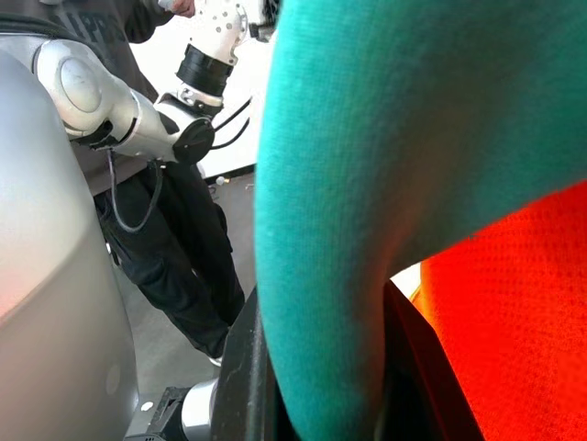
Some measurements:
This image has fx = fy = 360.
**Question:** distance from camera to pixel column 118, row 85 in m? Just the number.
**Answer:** 0.316

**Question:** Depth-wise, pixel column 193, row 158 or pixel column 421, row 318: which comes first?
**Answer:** pixel column 421, row 318

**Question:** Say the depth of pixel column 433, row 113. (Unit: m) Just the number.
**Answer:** 0.050

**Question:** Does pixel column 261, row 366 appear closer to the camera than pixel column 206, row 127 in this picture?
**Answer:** yes

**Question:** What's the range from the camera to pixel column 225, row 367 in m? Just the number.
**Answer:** 0.064

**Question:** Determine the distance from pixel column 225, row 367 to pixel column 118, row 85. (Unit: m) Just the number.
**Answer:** 0.322

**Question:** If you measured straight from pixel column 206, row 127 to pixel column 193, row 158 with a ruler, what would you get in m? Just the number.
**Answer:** 0.042

